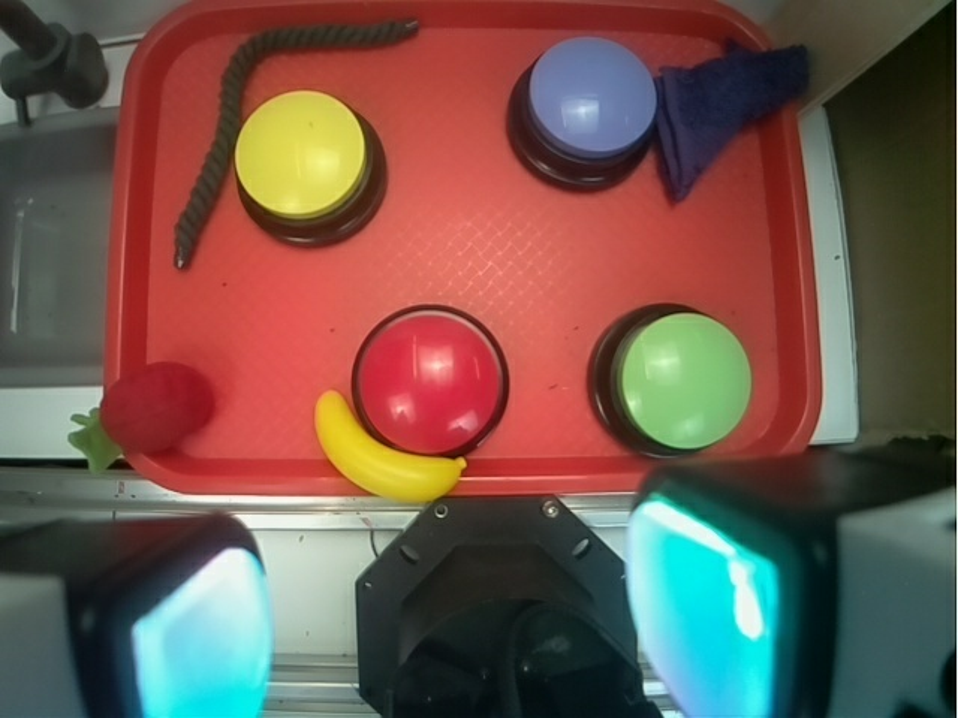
Answer: to be horizontally centred in the photo, the felt strawberry at 151,409 moves right.
Horizontally in the image, the dark blue knitted cloth at 720,97 is, relative to the felt strawberry at 151,409, to the right.
The answer for where the toy banana is vertically in the image relative to the dark blue knitted cloth at 720,97 is down.
To reach the red button at 431,377, the green button at 683,377 would have to move horizontally in the image, toward the left.
compared to the red tray at 493,241, the felt strawberry at 151,409 is more to the left in this shot.
In the image, the dark blue knitted cloth at 720,97 is, relative to the yellow button at 301,153, on the right.
Compared with the red button at 431,377, the purple button at 593,97 sits to the right in the photo.
